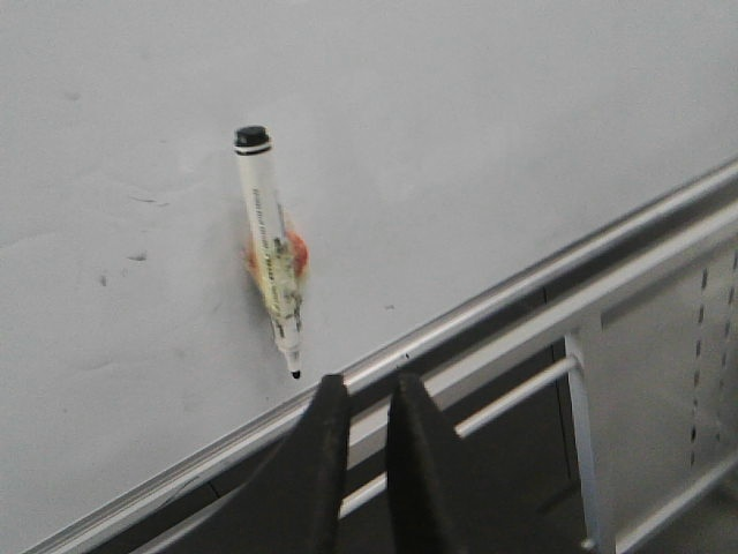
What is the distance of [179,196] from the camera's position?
25.3cm

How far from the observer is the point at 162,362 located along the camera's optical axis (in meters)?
0.280

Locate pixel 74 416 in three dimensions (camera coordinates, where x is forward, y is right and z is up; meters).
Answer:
(0.270, -0.139, -0.076)

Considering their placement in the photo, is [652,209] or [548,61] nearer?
[548,61]

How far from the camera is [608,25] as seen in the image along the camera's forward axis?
324mm

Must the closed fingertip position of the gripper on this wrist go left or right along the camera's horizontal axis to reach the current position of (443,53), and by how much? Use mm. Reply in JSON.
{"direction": "right", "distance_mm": 37}

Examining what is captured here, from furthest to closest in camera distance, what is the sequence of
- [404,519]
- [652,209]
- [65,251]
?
[652,209], [65,251], [404,519]

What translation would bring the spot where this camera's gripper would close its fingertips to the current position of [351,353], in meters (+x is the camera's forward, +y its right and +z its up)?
(0.217, -0.011, -0.025)

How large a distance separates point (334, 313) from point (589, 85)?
19.9 cm

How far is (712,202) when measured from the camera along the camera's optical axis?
45.2 centimetres

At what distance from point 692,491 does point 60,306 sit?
2.229ft

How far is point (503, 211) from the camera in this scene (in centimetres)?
34.3

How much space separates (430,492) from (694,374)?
573 millimetres

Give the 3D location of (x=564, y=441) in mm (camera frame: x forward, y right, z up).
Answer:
(496, 168, -162)

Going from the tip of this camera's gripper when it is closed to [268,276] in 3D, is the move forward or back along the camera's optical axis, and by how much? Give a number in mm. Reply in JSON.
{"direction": "forward", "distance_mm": 147}

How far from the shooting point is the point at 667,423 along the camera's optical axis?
0.566 meters

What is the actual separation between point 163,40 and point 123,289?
109 millimetres

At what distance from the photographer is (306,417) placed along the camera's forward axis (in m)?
0.092

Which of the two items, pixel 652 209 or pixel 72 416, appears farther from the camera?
pixel 652 209

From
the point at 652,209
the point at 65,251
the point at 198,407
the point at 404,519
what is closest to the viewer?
the point at 404,519

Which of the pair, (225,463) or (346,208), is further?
(225,463)

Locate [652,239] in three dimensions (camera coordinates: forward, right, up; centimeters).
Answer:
(43.3, 21.3, 1.1)

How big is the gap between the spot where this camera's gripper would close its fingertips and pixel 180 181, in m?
0.171

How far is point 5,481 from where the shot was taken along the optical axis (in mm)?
268

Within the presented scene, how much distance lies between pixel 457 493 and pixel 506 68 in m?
0.272

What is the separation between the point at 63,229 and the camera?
237 millimetres

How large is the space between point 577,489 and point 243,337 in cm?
40.0
